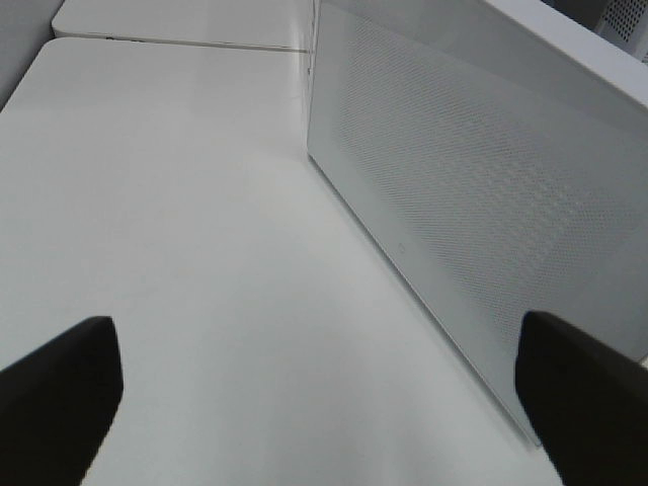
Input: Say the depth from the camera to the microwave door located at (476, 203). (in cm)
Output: Approximately 32.1 cm.
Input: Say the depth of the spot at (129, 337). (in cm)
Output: Approximately 38.8 cm.
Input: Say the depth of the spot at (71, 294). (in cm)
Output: Approximately 41.0 cm.
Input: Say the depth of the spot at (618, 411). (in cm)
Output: Approximately 8.6 cm.
